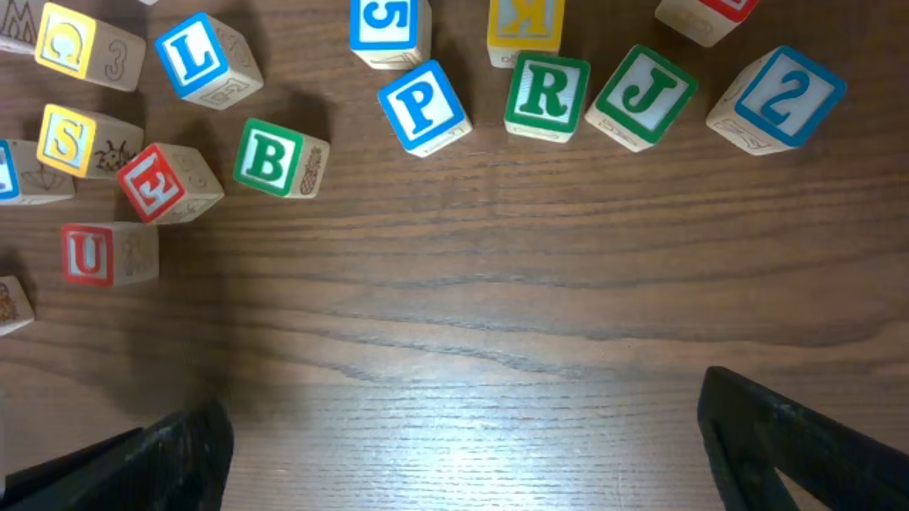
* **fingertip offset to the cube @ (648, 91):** 78 millimeters right, then 54 millimeters up, then 121 millimeters forward
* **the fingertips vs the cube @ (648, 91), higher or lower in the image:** lower
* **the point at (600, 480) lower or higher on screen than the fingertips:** lower
